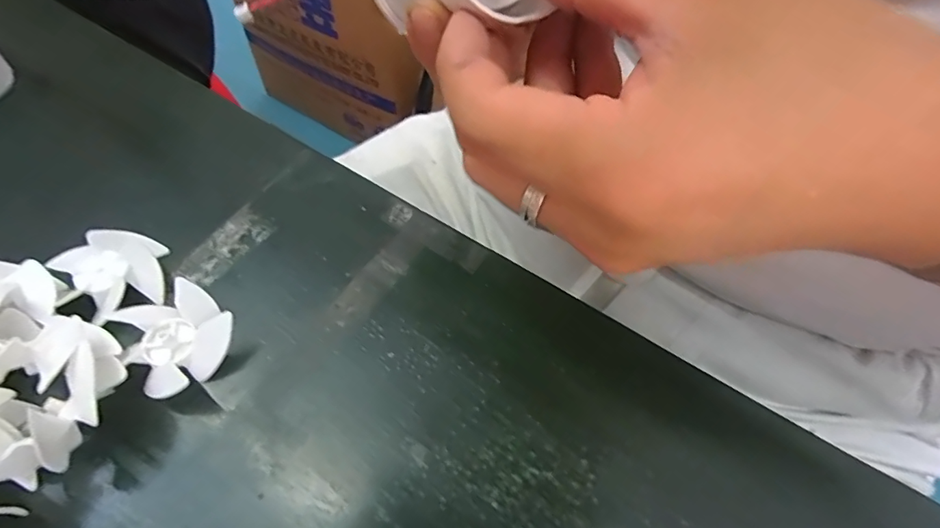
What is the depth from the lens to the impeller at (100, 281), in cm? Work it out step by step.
Opposite edges: (46, 265), (160, 266)
Actual size across the view ≈ 4.5 cm
Apparent size = √((160 - 46)² + (266 - 265)²) = 114 px
Focal length ≈ 490 px
Distance from the camera = focal length · actual size / apparent size = 490 · 4.5 / 114 = 19.3 cm
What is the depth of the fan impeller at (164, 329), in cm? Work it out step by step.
Opposite edges: (129, 363), (223, 311)
Actual size across the view ≈ 3.9 cm
Apparent size = √((223 - 129)² + (363 - 311)²) = 107 px
Distance from the camera = focal length · actual size / apparent size = 490 · 3.9 / 107 = 17.9 cm
